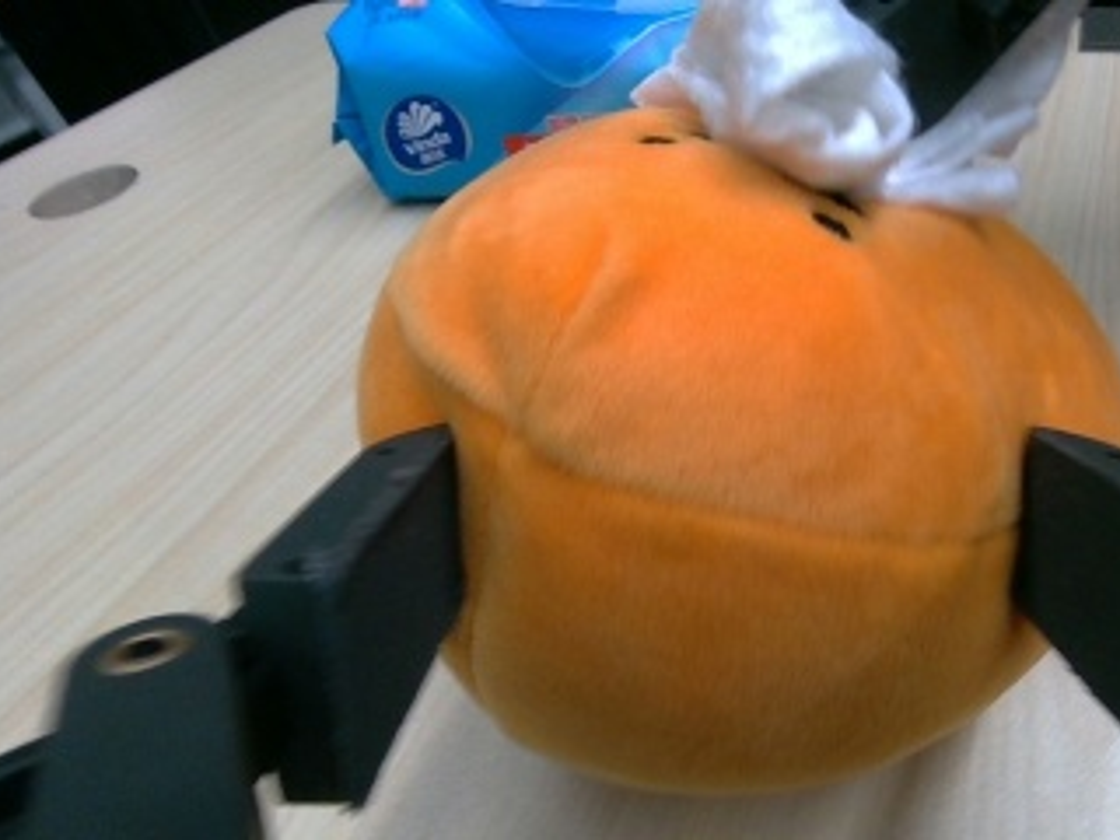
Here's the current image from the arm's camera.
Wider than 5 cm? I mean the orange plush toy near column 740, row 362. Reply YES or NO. YES.
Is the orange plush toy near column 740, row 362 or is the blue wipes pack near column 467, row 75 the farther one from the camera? The blue wipes pack.
